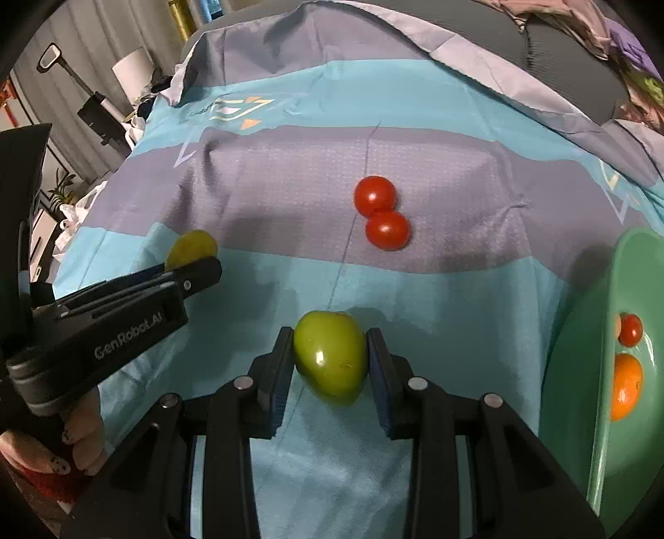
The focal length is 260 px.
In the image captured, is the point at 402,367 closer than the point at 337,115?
Yes

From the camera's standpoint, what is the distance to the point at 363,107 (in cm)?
27.1

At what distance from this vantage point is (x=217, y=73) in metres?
0.394

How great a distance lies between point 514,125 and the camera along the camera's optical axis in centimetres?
22.7

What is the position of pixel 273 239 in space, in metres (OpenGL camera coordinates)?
(-0.046, 0.024, -0.192)

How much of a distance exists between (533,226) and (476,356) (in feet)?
0.312

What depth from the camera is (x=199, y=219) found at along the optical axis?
0.681ft

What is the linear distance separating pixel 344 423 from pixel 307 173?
186 millimetres

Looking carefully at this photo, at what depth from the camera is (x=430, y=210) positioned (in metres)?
0.173

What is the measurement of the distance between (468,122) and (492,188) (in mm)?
147

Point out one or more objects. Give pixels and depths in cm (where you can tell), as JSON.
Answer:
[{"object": "green fruit", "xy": [331, 358], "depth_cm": 10.0}, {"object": "orange", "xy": [627, 386]}, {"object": "small tomato", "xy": [630, 330]}, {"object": "bed sheet", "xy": [436, 311], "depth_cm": 14.4}, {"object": "green bowl", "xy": [581, 373]}]

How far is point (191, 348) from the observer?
0.157 metres

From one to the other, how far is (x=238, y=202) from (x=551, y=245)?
254 mm

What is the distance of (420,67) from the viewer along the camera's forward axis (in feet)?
0.997

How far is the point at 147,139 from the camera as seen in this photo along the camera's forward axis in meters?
0.366

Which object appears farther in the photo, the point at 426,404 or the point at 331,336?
the point at 331,336

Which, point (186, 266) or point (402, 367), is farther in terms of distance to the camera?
point (186, 266)

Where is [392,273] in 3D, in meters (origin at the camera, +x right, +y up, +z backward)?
(0.039, -0.001, -0.165)
